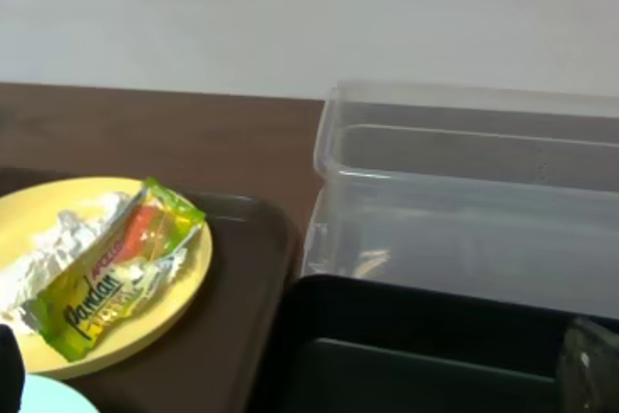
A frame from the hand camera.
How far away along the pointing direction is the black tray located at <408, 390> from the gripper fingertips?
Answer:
Approximately 140 mm.
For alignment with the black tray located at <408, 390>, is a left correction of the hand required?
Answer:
Nope.
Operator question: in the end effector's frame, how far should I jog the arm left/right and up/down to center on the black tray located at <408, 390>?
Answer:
67 mm to the right; 151 mm down.
